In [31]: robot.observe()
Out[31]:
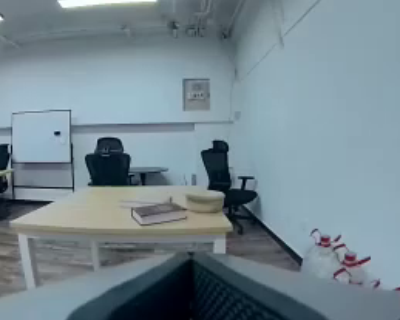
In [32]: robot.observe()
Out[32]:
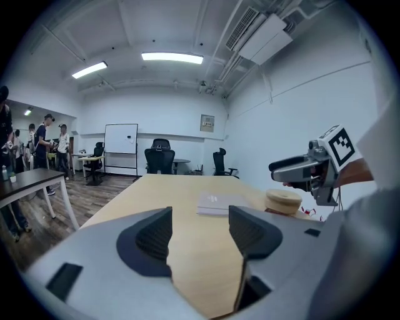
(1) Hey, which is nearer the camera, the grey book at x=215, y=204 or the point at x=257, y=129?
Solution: the grey book at x=215, y=204
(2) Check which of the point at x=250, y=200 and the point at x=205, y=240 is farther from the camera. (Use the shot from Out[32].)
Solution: the point at x=250, y=200
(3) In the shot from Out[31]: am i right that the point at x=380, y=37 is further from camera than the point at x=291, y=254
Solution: nope
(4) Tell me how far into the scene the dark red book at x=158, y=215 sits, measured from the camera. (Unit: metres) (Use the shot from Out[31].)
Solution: 1.00 meters
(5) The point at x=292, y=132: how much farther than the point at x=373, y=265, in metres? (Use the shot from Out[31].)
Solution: 0.95 meters
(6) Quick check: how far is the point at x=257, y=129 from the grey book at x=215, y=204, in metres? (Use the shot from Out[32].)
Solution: 1.93 meters
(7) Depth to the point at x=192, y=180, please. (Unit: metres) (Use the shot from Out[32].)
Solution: 0.86 meters
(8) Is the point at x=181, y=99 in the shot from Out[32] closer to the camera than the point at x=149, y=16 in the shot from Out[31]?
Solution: yep
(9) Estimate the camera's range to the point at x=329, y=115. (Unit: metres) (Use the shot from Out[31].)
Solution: 1.55 meters
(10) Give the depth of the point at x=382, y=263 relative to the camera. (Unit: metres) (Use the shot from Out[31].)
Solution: 1.08 meters
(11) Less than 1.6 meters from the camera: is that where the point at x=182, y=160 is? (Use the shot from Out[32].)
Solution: nope
